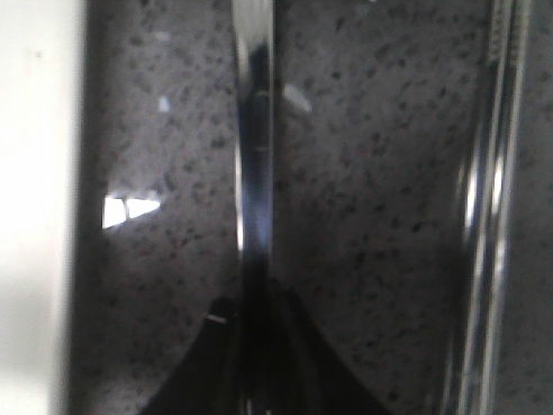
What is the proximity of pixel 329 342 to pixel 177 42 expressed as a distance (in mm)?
75

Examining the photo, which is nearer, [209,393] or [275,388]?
[209,393]

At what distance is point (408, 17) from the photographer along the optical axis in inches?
4.57

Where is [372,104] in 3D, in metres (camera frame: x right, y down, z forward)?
(0.021, -0.022, 0.119)

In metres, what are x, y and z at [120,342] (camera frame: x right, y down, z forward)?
(-0.035, 0.030, 0.124)

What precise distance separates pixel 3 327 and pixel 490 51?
0.392 feet

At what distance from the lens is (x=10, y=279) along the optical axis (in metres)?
0.116

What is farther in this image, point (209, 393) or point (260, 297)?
point (260, 297)

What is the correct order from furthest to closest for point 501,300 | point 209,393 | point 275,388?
1. point 501,300
2. point 275,388
3. point 209,393

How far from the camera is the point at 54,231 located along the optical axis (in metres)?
0.114

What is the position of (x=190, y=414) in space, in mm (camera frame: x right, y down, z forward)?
(-11, 27, 74)

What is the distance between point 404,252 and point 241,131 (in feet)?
0.150

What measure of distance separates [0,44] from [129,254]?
5.0 cm

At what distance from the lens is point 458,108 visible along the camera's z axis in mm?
121

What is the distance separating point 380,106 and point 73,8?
65 mm

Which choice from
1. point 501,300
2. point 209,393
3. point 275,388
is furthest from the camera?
point 501,300

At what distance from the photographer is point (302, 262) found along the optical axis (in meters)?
0.125

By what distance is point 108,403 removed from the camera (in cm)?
12.7

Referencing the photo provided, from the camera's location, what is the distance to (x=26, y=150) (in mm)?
111

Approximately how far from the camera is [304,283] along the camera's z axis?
4.95 inches

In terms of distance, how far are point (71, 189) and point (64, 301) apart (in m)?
0.025

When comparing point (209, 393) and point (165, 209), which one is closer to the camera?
point (209, 393)

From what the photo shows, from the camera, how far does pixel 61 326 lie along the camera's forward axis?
11.8 cm
